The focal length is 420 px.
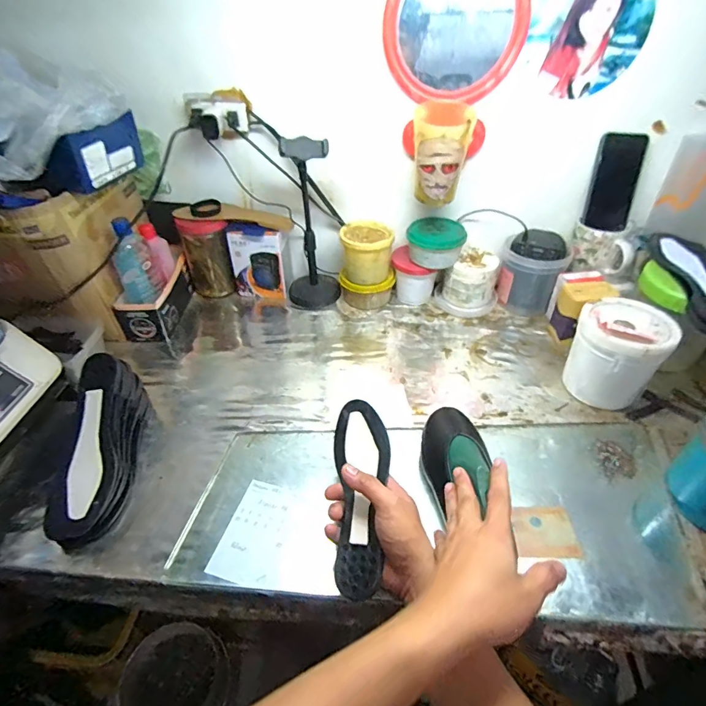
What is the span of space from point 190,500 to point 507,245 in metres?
0.718

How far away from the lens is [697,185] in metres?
0.723

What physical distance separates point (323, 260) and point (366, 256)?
0.480ft

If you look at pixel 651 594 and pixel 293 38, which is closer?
pixel 651 594

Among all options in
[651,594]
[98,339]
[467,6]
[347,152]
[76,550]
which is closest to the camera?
[651,594]

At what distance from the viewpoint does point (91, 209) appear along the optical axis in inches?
26.97

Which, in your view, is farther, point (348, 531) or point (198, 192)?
point (198, 192)

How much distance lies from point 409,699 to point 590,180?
0.835 m

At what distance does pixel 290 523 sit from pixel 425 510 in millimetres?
172

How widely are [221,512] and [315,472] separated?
0.130 m

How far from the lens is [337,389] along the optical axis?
705 mm

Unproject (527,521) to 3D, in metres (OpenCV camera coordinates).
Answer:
(0.216, 0.209, 0.522)

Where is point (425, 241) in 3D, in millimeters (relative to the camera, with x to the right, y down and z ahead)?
(138, -213, 804)

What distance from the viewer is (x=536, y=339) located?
796 mm

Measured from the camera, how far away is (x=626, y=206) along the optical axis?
763mm

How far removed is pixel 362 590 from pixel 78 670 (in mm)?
658

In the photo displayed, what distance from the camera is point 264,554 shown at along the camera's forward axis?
0.501m

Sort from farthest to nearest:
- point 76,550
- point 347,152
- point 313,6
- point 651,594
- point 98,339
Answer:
point 347,152 > point 313,6 > point 98,339 > point 76,550 > point 651,594

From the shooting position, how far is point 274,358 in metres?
0.769

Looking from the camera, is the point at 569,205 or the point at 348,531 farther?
the point at 569,205

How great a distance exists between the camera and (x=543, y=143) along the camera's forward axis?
761 mm

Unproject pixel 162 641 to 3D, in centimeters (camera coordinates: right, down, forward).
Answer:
(-37.1, 56.1, 81.7)

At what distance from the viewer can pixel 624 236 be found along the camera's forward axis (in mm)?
758
